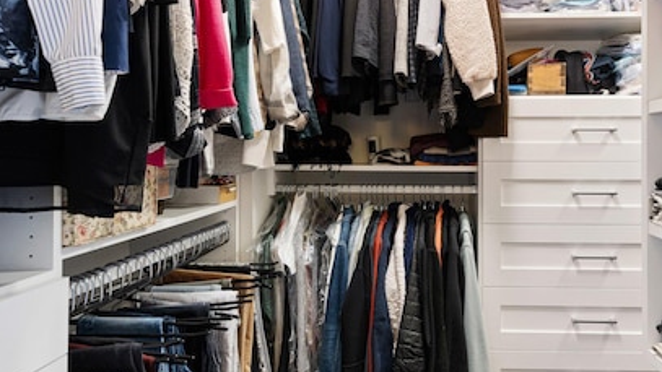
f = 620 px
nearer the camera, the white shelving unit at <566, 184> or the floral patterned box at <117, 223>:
the floral patterned box
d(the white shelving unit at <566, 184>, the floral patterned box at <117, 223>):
54.4 in
